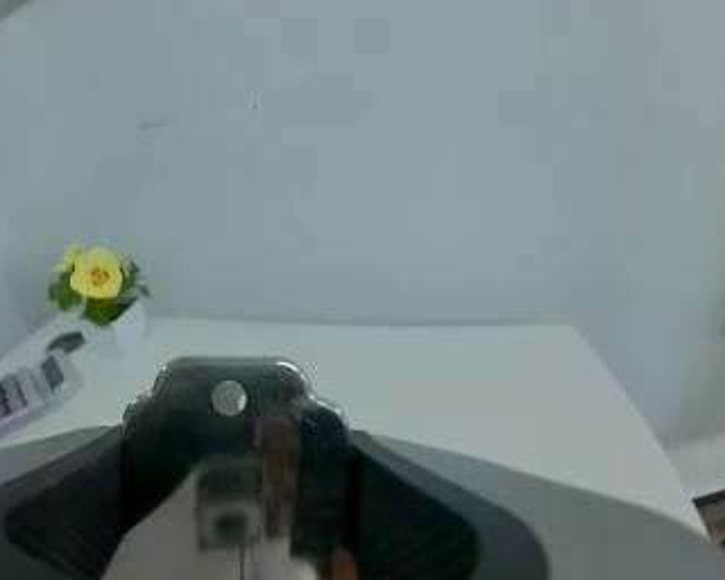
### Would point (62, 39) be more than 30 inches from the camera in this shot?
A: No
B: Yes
A

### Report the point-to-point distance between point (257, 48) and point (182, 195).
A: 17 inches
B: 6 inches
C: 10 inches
C

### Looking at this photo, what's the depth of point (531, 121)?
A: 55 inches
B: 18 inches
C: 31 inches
B

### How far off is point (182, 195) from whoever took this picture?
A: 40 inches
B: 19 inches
B

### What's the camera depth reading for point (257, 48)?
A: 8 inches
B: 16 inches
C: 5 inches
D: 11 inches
B

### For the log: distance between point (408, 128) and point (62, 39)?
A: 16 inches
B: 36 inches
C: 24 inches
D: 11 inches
C

